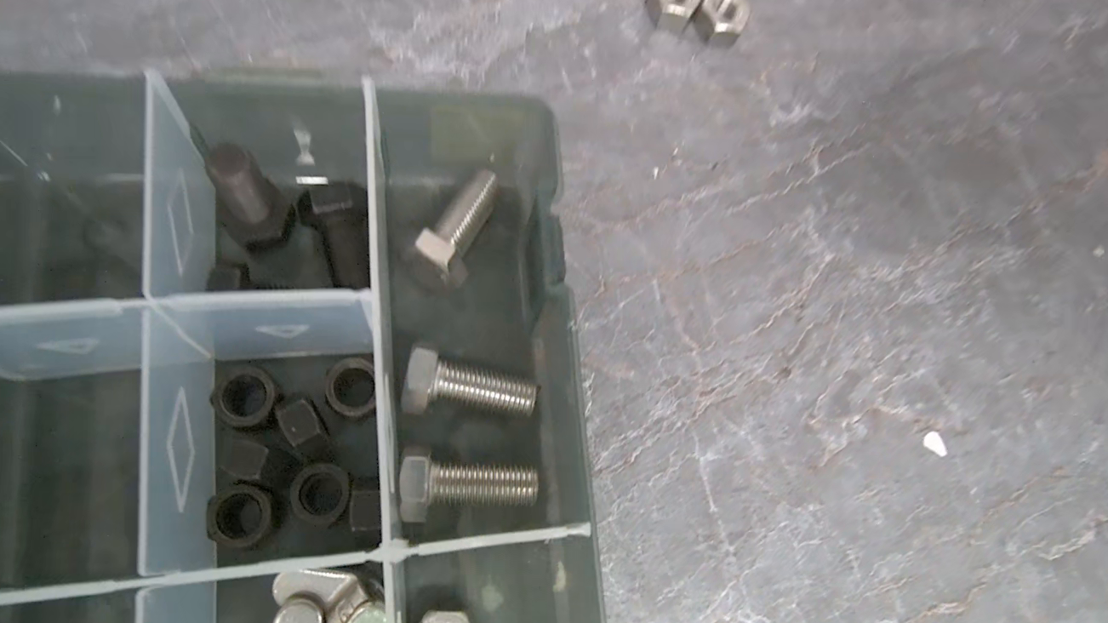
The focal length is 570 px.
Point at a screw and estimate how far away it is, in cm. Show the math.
Location: (438, 377)
Endpoints: (407, 378), (536, 397)
Size in the image = sqrt((536 - 407)^2 + (397 - 378)^2) = 130 px
Actual size ≈ 4.9 cm
Distance from the camera = focal length * actual size / size in the image = 570 * 4.9 / 130 = 21.5 cm
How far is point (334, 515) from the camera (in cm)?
20.3
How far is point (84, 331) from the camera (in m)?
0.17
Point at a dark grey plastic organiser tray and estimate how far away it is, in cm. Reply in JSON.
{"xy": [41, 218], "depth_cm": 21.3}
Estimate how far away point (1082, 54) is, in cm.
35.1
